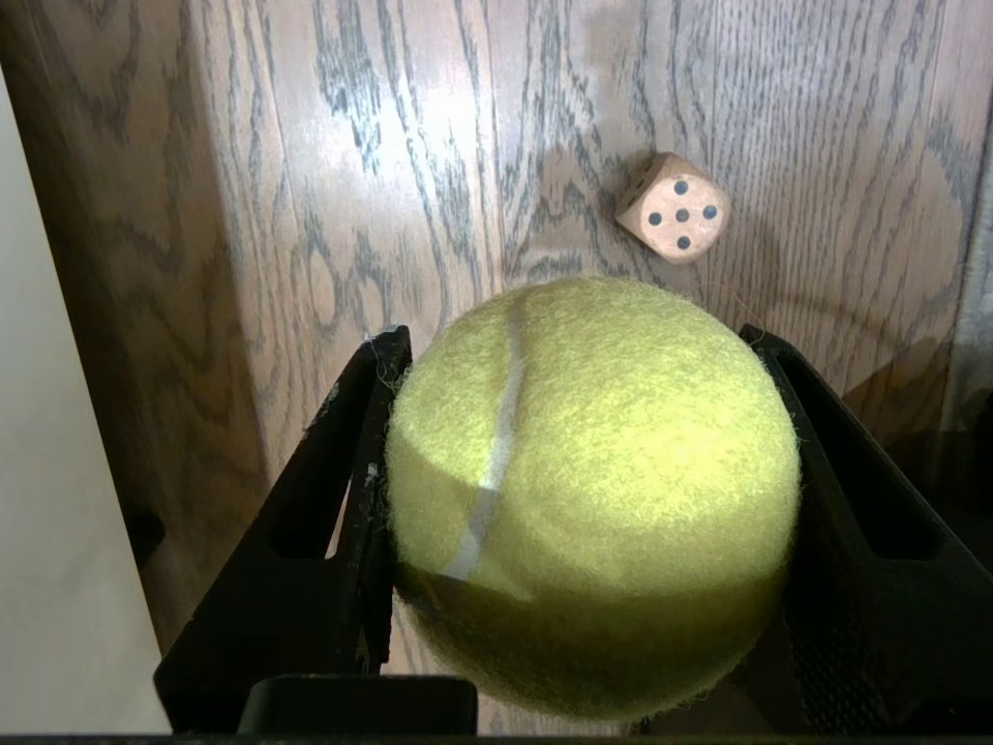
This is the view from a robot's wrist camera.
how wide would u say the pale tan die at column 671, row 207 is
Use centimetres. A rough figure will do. 5
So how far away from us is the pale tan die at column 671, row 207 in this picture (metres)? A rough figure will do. 0.37
